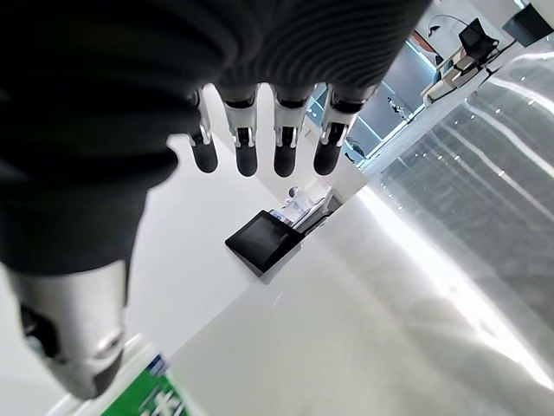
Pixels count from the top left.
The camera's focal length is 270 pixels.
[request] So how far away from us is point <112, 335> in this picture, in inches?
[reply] Roughly 2.7 inches
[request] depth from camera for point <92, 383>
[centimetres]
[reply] Roughly 7.1 centimetres
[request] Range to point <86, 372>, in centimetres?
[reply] Roughly 6.7 centimetres
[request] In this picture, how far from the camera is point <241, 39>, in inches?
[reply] Roughly 2.1 inches
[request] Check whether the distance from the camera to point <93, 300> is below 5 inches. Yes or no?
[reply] Yes
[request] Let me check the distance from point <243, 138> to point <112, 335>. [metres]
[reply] Roughly 0.141 metres
